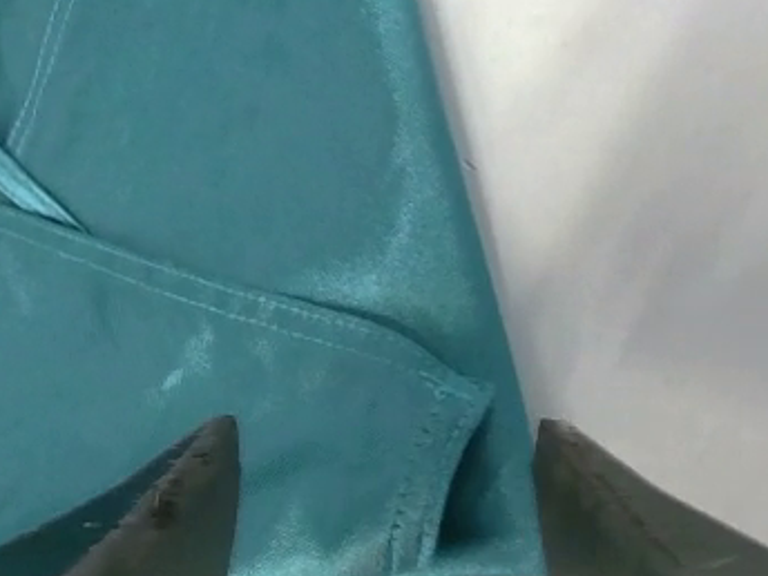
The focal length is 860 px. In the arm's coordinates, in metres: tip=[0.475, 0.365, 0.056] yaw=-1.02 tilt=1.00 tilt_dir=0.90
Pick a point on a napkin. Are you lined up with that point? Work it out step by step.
Napkin: pixel (114, 244)
Spot straight below the gripper: (462, 415)
Gap right in the picture ~ -0.097 m
Gap up in the picture ~ 0.041 m
Picture right, in the arm's axes = (cos(yaw), sin(yaw)) = (cos(-1.02), sin(-1.02)) = (0.523, -0.852)
Picture up, in the arm's axes = (-sin(yaw), cos(yaw)) = (0.852, 0.523)
Move = gap right * picture right + gap up * picture up = -0.097 * (0.523, -0.852) + 0.041 * (0.852, 0.523) = (-0.016, 0.104) m
Goal = tip + move = (0.475, 0.365) + (-0.016, 0.104) = (0.459, 0.469) m
Length of the move = sqrt((-0.016)**2 + 0.104**2) = 0.105 m
Lined up (within 0.02 m)? 0.105 >= 0.02, so no
